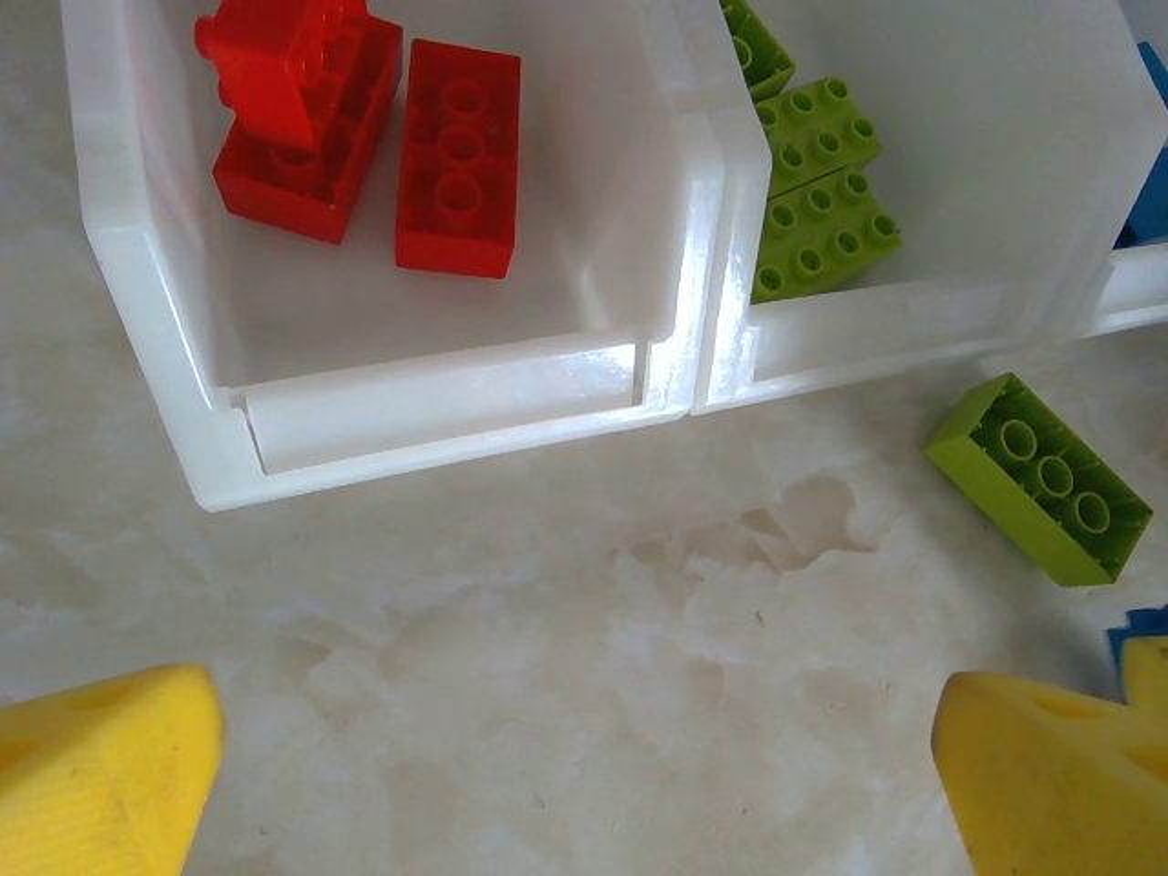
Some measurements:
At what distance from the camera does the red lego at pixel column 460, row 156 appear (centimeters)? The red lego at pixel column 460, row 156 sits about 20.3 cm away.
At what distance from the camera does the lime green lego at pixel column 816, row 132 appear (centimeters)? The lime green lego at pixel column 816, row 132 sits about 22.8 cm away.
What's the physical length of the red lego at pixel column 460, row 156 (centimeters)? Maybe 6.6 cm.
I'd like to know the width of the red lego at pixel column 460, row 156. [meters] Approximately 0.031 m.
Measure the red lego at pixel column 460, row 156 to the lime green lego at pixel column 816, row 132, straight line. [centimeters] It comes to 11.4 cm.
